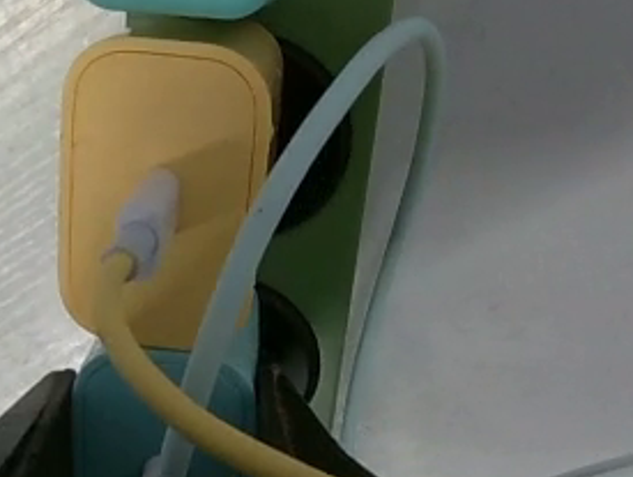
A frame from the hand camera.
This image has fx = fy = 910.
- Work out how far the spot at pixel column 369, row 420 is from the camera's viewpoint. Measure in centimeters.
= 20.3
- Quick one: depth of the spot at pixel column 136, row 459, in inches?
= 5.0
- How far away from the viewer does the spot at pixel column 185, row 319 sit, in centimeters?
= 11.7
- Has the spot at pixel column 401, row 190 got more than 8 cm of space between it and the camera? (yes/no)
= yes
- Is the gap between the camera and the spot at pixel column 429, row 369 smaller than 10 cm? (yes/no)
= no
